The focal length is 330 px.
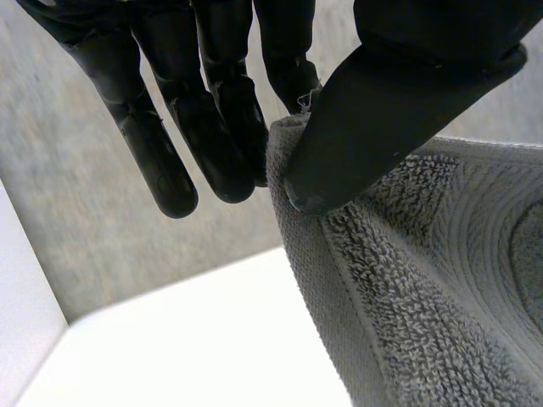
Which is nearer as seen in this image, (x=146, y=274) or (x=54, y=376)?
(x=54, y=376)

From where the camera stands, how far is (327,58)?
73.6 centimetres

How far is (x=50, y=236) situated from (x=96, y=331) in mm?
215

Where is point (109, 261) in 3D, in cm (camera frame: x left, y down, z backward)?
(34.0, 11.6, -69.3)

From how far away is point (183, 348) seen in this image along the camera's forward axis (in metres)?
0.486

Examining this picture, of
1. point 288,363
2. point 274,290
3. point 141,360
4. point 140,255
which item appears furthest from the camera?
point 140,255

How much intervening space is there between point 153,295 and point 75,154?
324mm

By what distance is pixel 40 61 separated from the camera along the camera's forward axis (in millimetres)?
607

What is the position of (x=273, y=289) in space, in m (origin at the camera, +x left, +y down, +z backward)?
(-0.002, 0.149, -0.596)

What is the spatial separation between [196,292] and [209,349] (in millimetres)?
207

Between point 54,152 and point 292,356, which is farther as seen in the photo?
point 54,152

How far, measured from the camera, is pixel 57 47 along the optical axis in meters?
0.611

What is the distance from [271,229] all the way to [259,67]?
35.5cm

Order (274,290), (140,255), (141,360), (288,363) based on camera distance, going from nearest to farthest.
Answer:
(288,363)
(141,360)
(274,290)
(140,255)

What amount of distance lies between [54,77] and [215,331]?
54.8 centimetres

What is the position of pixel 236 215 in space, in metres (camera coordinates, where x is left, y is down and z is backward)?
(0.080, 0.021, -0.743)

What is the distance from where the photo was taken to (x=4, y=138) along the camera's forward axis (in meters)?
0.613

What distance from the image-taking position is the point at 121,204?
2.232ft

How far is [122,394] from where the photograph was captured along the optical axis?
1.377 ft

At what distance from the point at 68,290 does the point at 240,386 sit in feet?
1.596

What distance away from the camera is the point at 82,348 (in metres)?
0.561

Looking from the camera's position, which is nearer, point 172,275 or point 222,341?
point 222,341

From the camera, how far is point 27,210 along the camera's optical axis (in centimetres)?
64.1
